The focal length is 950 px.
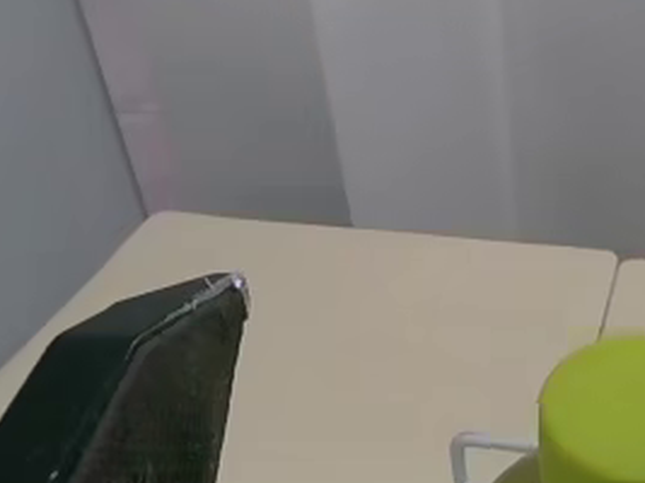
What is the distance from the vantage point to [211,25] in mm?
839

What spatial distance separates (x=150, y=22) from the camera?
2.843 feet

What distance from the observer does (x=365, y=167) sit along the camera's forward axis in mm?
889

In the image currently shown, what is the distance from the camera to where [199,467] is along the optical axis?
0.287 ft

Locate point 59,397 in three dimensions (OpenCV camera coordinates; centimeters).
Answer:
(-1.9, 1.1, 7.4)

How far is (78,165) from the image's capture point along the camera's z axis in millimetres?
853

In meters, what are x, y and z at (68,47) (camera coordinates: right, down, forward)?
(-0.207, -0.162, 0.829)

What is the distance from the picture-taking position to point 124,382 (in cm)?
7.4

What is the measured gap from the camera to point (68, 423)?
0.071 meters

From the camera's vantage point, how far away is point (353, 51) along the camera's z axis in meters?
0.843

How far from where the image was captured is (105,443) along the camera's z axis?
0.070 metres

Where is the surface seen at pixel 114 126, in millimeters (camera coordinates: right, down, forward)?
(-179, -102, 879)
